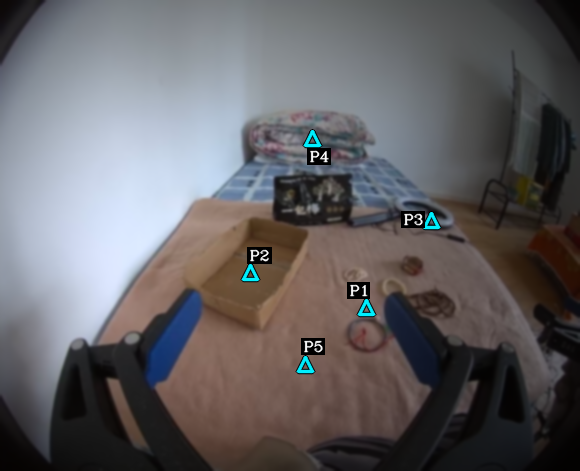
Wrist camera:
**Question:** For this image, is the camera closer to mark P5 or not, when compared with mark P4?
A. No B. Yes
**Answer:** B.

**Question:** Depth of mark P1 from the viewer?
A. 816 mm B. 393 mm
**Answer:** B.

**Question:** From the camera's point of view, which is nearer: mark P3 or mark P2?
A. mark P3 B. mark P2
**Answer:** B.

